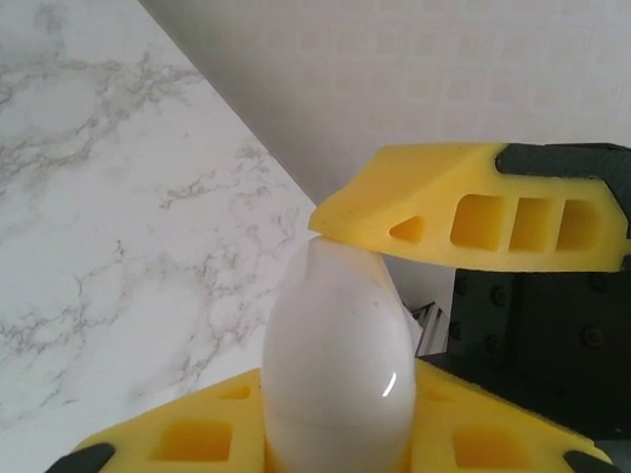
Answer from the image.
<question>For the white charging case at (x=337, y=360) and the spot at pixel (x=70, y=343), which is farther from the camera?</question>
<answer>the spot at pixel (x=70, y=343)</answer>
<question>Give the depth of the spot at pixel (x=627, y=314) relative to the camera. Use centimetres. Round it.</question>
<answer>12 cm</answer>
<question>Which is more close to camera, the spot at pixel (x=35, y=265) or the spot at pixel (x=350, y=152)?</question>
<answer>the spot at pixel (x=35, y=265)</answer>
